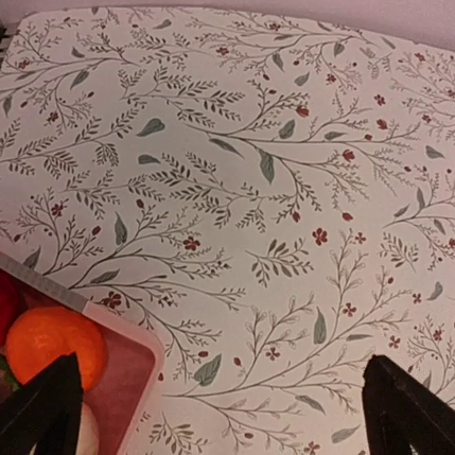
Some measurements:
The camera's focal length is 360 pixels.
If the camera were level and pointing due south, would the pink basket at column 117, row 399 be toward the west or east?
East.
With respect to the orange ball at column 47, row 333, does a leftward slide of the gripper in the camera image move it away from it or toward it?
Toward it.
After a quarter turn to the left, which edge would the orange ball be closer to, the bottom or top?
Bottom.
